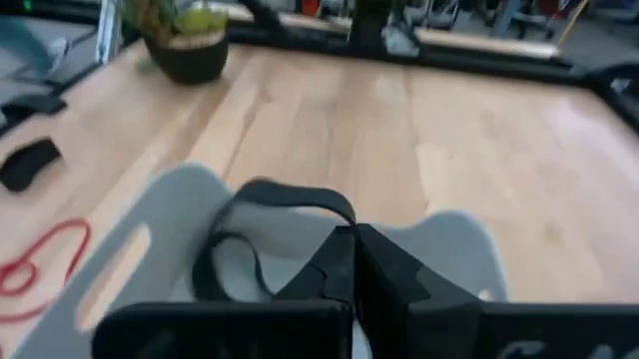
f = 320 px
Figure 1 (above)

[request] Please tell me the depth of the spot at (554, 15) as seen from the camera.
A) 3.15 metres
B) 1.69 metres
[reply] A)
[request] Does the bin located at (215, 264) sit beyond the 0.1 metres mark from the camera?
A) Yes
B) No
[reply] A)
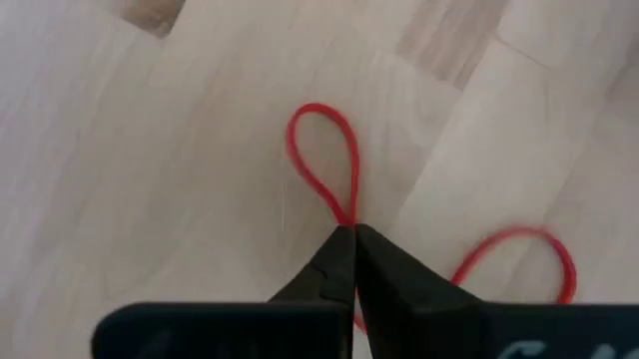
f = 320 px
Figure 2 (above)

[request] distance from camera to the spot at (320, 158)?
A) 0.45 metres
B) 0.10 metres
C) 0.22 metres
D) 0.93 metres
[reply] B)
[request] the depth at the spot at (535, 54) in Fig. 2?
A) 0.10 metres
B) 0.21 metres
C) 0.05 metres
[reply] A)
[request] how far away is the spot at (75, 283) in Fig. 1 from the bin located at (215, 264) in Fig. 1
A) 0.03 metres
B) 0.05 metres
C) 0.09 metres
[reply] C)
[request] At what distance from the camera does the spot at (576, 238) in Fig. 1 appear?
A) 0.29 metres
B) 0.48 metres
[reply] A)
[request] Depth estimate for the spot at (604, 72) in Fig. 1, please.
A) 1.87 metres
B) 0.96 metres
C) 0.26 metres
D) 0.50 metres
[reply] D)
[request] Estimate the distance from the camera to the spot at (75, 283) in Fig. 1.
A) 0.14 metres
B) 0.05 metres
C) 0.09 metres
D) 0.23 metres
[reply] A)
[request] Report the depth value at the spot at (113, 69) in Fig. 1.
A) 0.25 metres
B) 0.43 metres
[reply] B)
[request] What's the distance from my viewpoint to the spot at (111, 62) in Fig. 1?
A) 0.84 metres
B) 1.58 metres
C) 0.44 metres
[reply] C)
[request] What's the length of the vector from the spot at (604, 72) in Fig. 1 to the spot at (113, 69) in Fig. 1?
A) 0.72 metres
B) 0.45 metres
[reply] A)
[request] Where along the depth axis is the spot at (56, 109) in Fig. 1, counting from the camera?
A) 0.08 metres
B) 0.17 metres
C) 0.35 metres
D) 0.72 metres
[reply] C)
